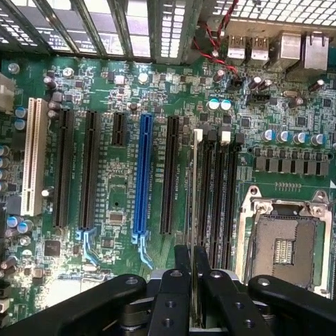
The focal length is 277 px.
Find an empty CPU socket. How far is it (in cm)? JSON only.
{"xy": [285, 241], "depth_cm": 21.9}
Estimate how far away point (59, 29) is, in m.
0.175
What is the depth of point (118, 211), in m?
0.215
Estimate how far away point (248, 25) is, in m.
0.186
